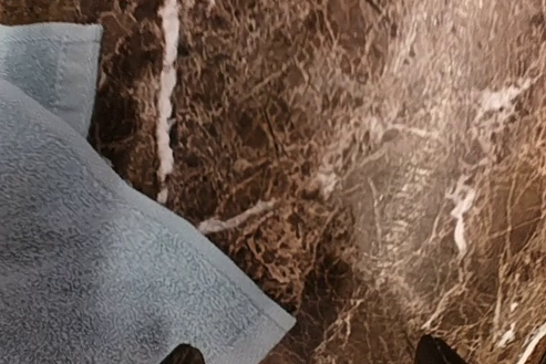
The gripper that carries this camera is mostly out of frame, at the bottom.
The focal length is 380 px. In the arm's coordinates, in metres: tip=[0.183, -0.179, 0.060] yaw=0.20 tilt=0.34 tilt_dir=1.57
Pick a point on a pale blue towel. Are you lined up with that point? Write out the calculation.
Pale blue towel: at (83, 280)
Spot straight below the gripper: (301, 294)
Offset right in the image: about -0.079 m
Offset up in the image: about 0.011 m
Image right, in the arm's axes = (cos(yaw), sin(yaw)) = (cos(0.20), sin(0.20)) = (0.980, 0.199)
Image up, in the arm's axes = (-sin(yaw), cos(yaw)) = (-0.199, 0.980)
Move = offset right * image right + offset up * image up = -0.079 * (0.980, 0.199) + 0.011 * (-0.199, 0.980) = (-0.080, -0.005) m
New position = tip + move = (0.183, -0.179) + (-0.080, -0.005) = (0.103, -0.184) m
Distance to move = sqrt((-0.080)^2 + (-0.005)^2) = 0.080 m
Lined up (within 0.02 m)? 0.080 >= 0.02, so no
